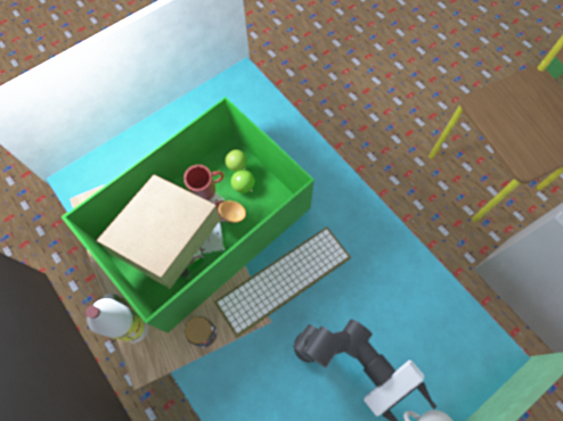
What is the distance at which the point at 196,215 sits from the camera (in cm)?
123.0

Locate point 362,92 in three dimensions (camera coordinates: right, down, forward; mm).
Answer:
(442, -639, 2369)

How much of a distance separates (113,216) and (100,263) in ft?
0.85

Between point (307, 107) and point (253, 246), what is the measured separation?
4.086 feet

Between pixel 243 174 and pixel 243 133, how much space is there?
0.15 meters

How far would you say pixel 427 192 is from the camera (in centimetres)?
213.9

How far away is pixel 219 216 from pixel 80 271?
3.499ft

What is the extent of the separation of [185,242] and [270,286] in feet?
1.04

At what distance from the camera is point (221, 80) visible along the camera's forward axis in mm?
1671

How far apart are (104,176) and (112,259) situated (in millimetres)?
309

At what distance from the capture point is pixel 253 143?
1.46 m

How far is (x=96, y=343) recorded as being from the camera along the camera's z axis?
1.89 metres

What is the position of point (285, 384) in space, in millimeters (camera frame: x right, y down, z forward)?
(12, 504, 1259)

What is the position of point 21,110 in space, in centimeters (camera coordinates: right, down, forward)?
(-74.3, -28.5, 125.4)

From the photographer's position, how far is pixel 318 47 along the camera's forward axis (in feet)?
8.17

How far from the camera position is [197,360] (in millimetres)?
1287

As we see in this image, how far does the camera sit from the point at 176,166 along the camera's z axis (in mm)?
1450

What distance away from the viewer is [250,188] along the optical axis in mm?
1446
